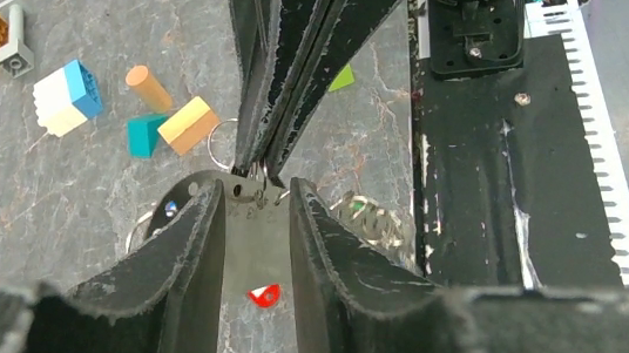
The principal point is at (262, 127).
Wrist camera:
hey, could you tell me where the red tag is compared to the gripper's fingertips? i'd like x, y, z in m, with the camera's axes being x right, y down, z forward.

(0.003, 0.108, 0.219)

